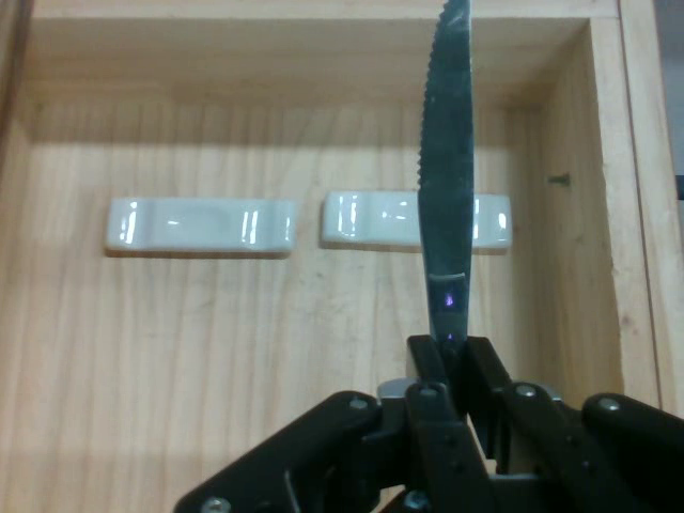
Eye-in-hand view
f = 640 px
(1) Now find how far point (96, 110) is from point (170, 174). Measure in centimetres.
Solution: About 6.6cm.
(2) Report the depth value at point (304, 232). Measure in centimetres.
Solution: About 38.9cm.
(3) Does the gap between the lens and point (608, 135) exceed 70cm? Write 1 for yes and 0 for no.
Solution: 0
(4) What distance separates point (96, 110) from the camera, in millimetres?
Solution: About 412mm.
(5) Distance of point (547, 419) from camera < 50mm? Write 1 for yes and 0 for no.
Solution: 0
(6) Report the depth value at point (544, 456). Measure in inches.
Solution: About 4.3in.
